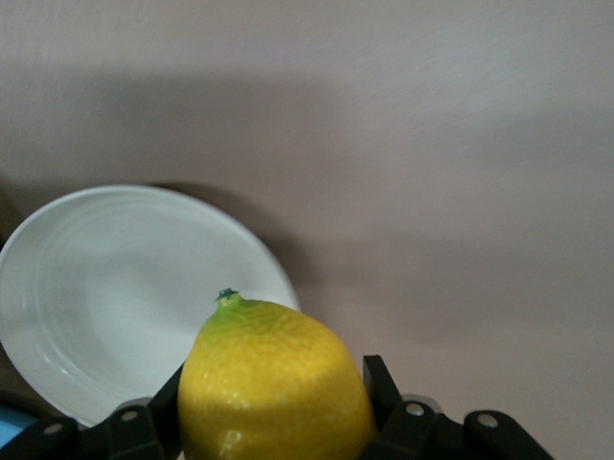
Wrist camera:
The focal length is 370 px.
Query: How far does the camera sit from the point at (x=57, y=85)? Roughly is fine.
Result: Its depth is about 198 mm.
Query: 50 mm: is the lemon farther than that from the camera? Reply YES or NO.
Result: YES.
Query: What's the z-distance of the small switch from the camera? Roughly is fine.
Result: I can't spot any small switch.
